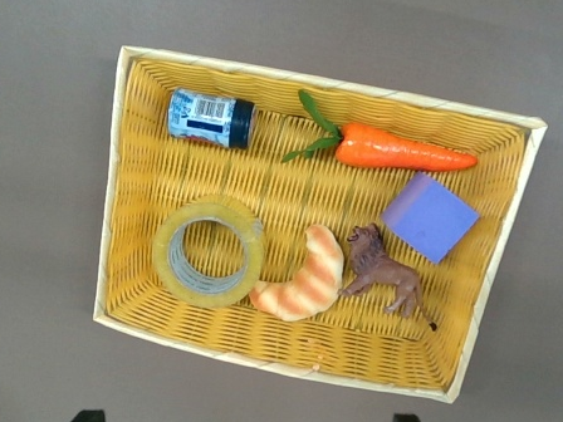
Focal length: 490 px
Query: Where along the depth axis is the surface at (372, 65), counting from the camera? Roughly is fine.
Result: About 19in.
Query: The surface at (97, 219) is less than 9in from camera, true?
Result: No.
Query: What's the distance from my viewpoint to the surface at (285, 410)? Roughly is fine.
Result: About 22in.
